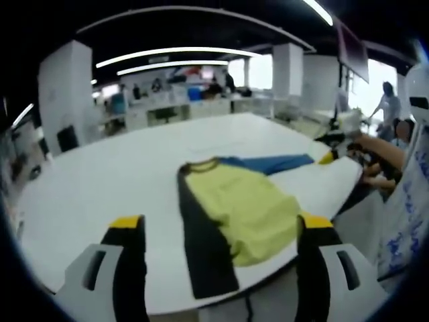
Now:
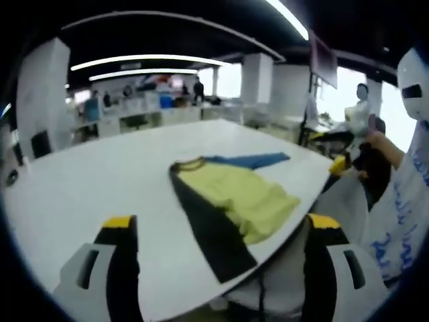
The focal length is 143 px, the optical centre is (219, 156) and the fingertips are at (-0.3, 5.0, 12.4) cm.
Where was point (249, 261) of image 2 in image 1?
[231, 284]
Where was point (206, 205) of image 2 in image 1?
[202, 216]
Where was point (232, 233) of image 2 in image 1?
[223, 252]
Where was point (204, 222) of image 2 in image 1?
[197, 234]
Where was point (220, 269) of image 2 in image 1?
[199, 285]
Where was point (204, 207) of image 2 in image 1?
[199, 219]
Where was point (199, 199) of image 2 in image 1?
[196, 209]
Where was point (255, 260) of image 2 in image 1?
[238, 284]
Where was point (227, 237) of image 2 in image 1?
[216, 254]
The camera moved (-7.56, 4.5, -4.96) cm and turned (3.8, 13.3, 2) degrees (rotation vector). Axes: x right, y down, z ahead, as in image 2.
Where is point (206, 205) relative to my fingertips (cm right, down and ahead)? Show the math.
In image 1: (202, 216)
Lens distortion: small
With the camera's turn undone = (202, 216) rotated by (-3.8, -13.3, -2) degrees = (168, 233)
Disparity in x = 168 − 206 = -38 px
Pixels from centre = 168 − 219 = -51 px
Depth = (focal length × move right − pixels from centre × move ahead) / disparity = (143 × (-7.56) − (-51) × (-4.96)) / (-38) = (-1081.08 − 252.96) / (-38) = -1334.04 / (-38) = 35.1 cm
Right of the camera ≈ -3.3 cm
Down from the camera ≈ 12.5 cm
Offset = (right, down, depth) − fingertips = (-3.3, 12.5, 35.1) − (-0.3, 5.0, 12.4) = (-3.0, 7.5, 22.7) cm
Between the fingers? no
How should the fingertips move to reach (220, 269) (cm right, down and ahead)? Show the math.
In image 1: (199, 285)
Lens distortion: too large to triangulate
Depth ≈ 20.9 cm
Right of the camera ≈ 0.1 cm
Down from the camera ≈ 21.4 cm
Offset = (right, down, depth) − fingertips = (0.1, 21.4, 20.9) − (-0.3, 5.0, 12.4) = (0.4, 16.4, 8.5) cm
Between the fingers? no
